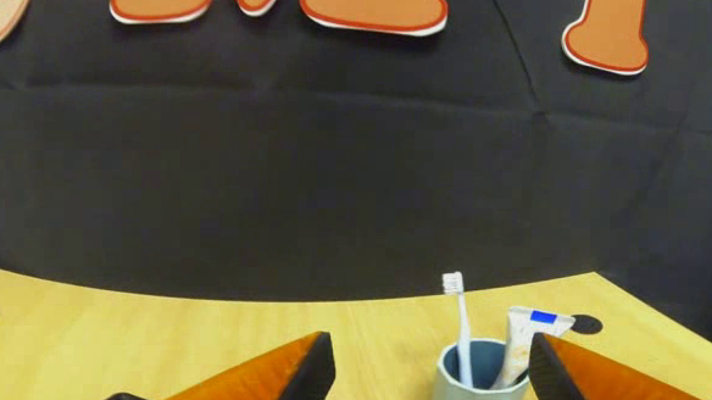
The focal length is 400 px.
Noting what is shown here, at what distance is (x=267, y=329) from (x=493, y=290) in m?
0.359

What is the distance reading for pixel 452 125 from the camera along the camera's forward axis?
1.481ft

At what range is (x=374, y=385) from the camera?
40.1 cm

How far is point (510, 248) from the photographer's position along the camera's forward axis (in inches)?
22.33

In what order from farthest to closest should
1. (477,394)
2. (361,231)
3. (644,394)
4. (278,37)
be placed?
(361,231) > (278,37) > (477,394) > (644,394)

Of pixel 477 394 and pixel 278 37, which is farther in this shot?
pixel 278 37

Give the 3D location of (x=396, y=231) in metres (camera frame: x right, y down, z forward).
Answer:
(0.054, 0.048, 0.518)

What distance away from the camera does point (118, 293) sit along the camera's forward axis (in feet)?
1.651

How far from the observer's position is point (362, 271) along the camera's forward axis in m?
0.547

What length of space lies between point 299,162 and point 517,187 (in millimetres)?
300

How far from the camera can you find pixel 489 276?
58.7cm

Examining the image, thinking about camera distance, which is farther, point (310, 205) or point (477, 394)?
point (310, 205)

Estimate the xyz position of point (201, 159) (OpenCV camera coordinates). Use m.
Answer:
(-0.181, -0.049, 0.428)

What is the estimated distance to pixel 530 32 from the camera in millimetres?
402

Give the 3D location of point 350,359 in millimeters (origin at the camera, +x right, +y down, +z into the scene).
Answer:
(-15, 222, 447)

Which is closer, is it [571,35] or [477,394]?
[477,394]

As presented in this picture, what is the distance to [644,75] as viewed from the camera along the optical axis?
444 millimetres

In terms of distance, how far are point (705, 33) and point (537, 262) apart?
561mm

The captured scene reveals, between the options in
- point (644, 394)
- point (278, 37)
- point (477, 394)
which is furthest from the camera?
point (278, 37)

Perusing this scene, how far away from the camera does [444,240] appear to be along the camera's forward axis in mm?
540

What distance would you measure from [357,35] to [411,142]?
0.155 metres

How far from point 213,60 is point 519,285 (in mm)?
594

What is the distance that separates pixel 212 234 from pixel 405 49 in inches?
13.64
